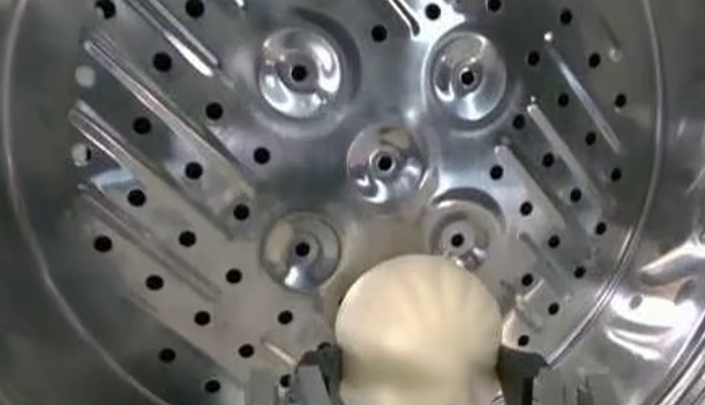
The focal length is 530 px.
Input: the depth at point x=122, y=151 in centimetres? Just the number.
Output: 21.1
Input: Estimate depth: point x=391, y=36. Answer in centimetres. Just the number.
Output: 22.0
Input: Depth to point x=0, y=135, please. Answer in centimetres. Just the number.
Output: 19.2
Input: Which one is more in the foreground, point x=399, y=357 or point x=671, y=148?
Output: point x=399, y=357
